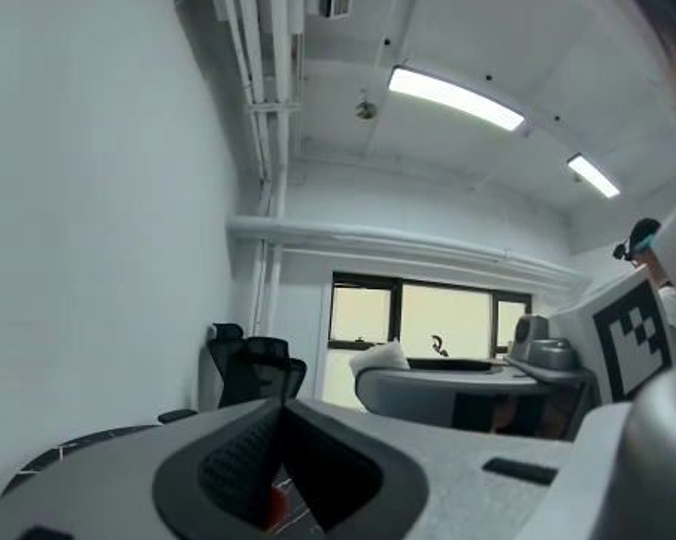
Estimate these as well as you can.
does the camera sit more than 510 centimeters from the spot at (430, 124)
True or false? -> False.
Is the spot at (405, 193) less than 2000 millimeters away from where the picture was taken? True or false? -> False.
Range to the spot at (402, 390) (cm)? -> ~11.8 centimeters.
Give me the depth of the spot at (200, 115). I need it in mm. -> ~1147 millimeters.
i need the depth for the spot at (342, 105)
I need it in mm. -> ~2173 millimeters.
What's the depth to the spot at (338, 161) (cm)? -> ~272.1 centimeters.
